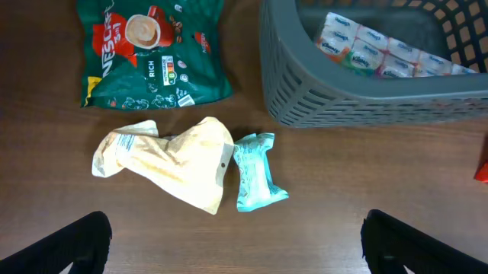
Starting above the cream packet seen at <175, 164>, does the gripper need to move left in the image to reach the teal packet seen at <255, 171>?
no
Rotate this picture by 180°. Which side is the cream packet seen at <175, 164> on relative to the teal packet seen at <255, 171>, left or right?
right
